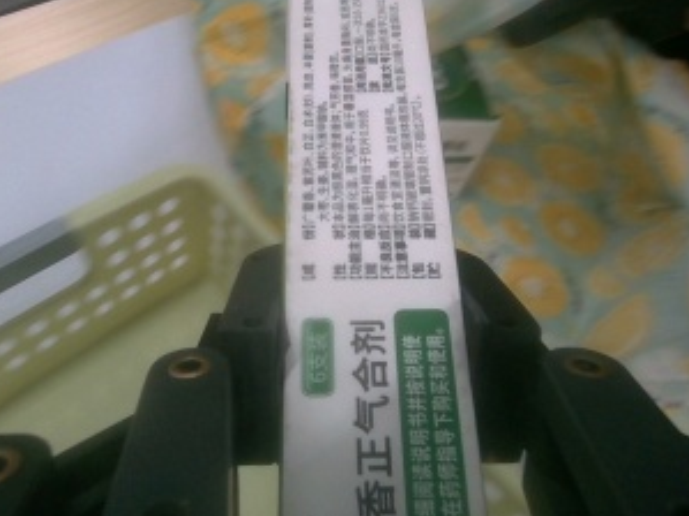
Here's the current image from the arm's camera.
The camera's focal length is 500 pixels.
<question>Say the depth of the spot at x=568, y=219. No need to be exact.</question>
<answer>373 millimeters</answer>
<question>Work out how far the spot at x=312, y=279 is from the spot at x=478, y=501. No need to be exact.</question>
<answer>38 millimeters</answer>
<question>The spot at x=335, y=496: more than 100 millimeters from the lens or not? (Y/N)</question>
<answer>N</answer>
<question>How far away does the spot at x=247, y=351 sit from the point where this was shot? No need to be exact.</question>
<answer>70 millimeters</answer>
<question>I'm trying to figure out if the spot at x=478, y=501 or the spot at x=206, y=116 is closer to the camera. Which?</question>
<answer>the spot at x=478, y=501</answer>
